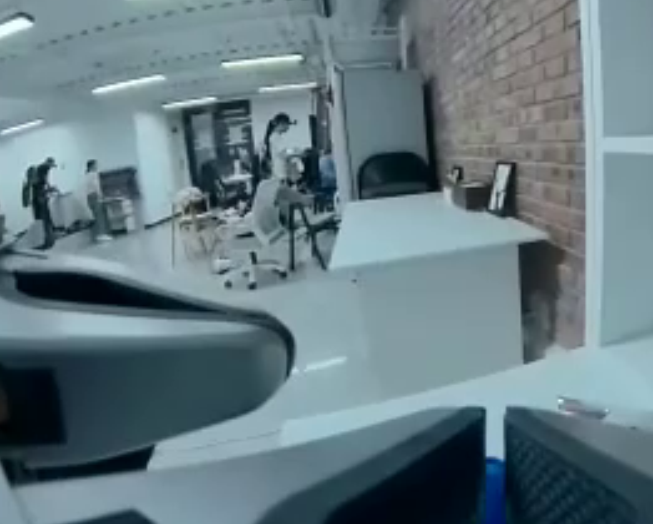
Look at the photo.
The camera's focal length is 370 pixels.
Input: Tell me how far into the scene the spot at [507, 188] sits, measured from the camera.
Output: around 1.15 meters
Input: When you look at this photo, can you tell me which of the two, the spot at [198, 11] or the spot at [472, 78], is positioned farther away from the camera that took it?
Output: the spot at [198, 11]
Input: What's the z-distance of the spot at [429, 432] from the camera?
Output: around 0.09 meters
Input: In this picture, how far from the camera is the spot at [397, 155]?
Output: around 2.22 meters
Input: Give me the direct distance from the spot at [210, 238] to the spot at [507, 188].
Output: around 3.64 meters
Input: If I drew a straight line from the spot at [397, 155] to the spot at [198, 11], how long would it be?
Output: around 3.26 meters
